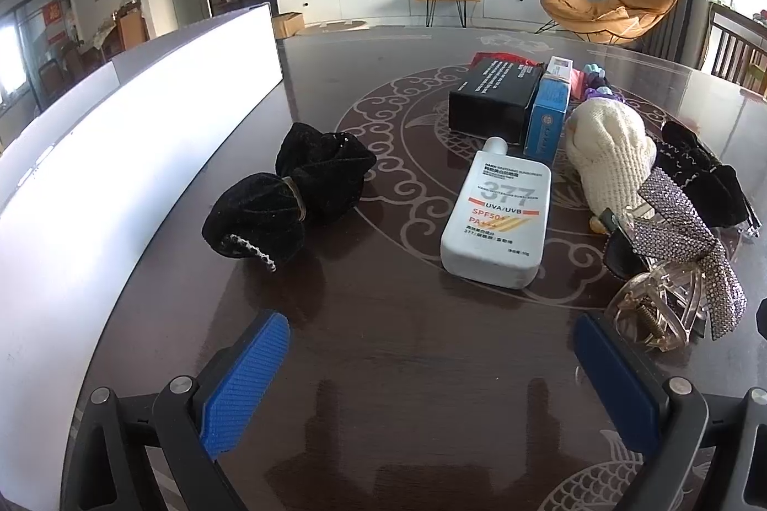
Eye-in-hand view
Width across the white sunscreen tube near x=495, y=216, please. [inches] 2
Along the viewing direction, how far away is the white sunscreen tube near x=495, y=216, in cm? 16
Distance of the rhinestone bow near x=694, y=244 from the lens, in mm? 105
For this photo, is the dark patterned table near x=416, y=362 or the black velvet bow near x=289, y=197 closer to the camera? dark patterned table
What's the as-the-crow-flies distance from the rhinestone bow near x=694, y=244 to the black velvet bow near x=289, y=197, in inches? 7
